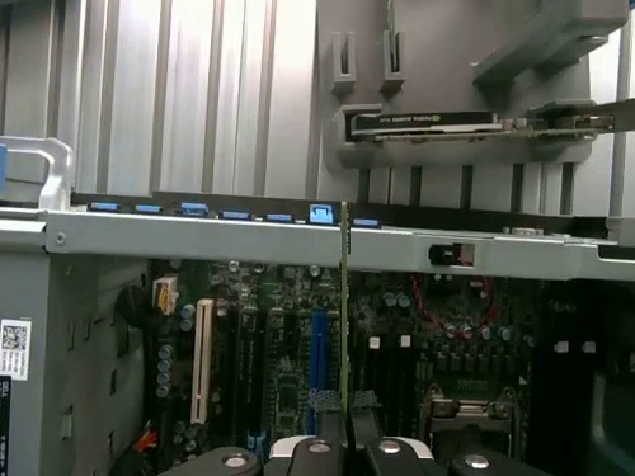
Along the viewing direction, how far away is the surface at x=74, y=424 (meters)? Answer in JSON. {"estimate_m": 0.254}
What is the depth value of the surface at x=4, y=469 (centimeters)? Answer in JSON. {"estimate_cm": 21.8}
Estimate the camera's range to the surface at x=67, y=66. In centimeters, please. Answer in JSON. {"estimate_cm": 37.1}
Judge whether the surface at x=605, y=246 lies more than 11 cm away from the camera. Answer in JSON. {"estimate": true}
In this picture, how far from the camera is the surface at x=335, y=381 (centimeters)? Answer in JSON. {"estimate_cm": 36.8}
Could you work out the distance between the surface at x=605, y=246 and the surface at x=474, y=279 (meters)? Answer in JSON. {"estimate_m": 0.138}
